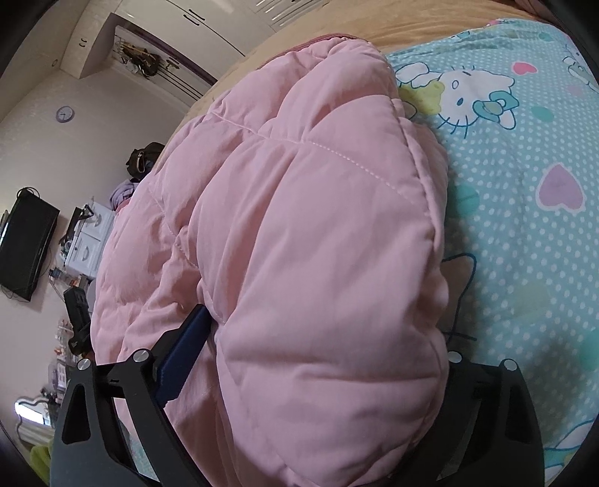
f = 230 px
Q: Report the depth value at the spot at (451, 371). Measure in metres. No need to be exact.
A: Approximately 0.05 m
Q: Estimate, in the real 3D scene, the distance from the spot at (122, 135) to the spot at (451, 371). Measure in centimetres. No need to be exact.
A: Approximately 294 cm
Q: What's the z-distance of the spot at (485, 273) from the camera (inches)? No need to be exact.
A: Approximately 3 in
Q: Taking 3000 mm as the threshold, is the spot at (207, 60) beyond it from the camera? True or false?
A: False
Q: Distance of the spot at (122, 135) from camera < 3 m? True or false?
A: True
